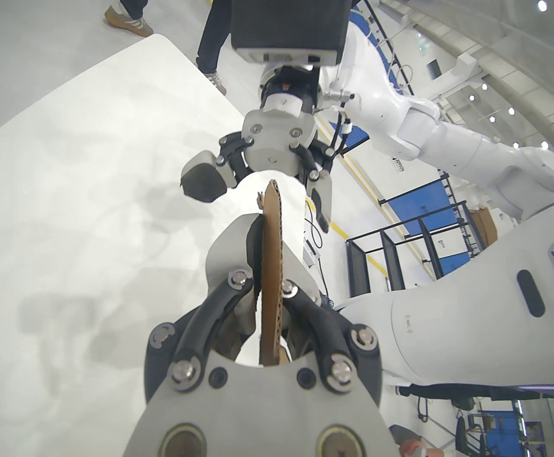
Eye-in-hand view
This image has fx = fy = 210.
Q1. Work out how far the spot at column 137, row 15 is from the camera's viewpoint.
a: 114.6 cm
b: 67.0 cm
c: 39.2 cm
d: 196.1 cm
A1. a

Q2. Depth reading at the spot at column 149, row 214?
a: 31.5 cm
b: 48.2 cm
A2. a

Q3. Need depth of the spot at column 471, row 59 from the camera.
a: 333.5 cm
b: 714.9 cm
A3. a

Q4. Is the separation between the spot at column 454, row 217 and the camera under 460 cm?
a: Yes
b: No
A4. a

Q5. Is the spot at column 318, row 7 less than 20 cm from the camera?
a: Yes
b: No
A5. a

